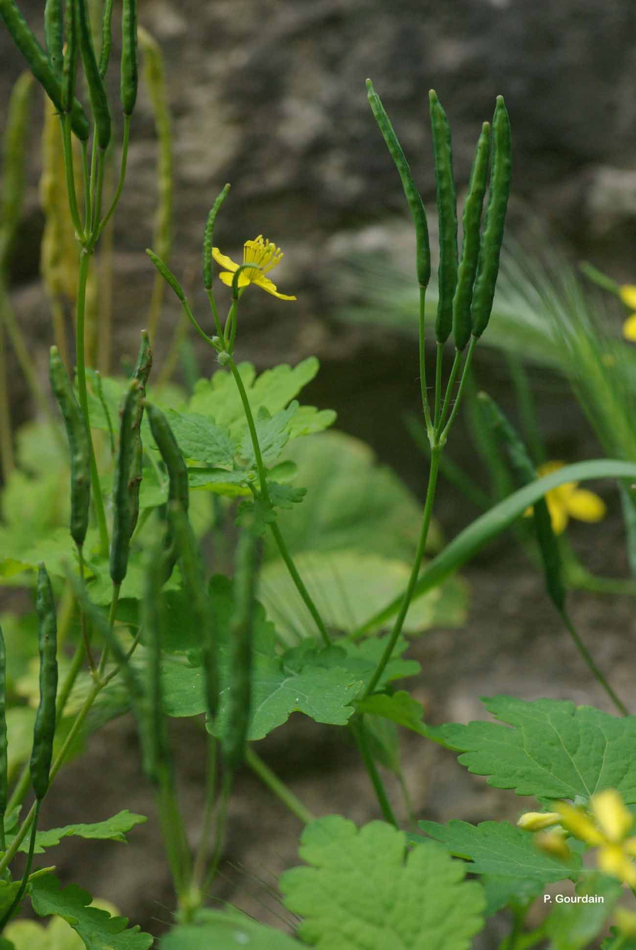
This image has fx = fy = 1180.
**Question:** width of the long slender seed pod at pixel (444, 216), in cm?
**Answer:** 0.3 cm

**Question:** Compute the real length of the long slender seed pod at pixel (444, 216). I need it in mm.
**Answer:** 44 mm

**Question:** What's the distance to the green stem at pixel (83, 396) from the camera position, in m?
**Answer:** 0.219 m

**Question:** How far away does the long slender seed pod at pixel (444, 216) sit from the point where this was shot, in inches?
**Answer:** 8.0 in

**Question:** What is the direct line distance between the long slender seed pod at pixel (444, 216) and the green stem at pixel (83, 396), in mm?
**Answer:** 73 mm

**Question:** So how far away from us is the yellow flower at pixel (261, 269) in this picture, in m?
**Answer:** 0.219 m

